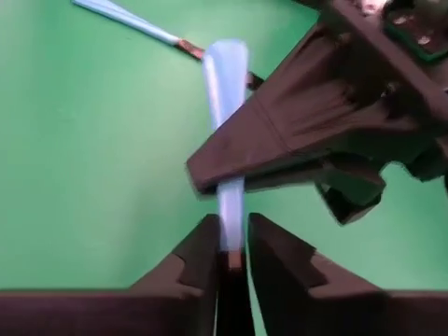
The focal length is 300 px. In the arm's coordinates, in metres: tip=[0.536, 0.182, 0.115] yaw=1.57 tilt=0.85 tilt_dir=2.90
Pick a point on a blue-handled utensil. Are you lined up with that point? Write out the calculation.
Blue-handled utensil: pixel (231, 207)
Where the gripper would land if lowered straight down: (231, 220)
Error right in the image ≈ -0.003 m
Error up in the image ≈ 0.002 m
Image right, in the arm's axes = (cos(yaw), sin(yaw)) = (cos(1.57), sin(1.57)) = (0.001, 1.000)
Image up, in the arm's axes = (-sin(yaw), cos(yaw)) = (-1.000, 0.001)
Move = error right · image right + error up · image up = -0.003 · (0.001, 1.000) + 0.002 · (-1.000, 0.001) = (-0.002, -0.003) m
Goal = tip + move = (0.536, 0.182) + (-0.002, -0.003) = (0.534, 0.179) m
Distance to move = √((-0.002)² + (-0.003)²) = 0.004 m
Lined up (within 0.02 m)? 0.004 < 0.02, so yes
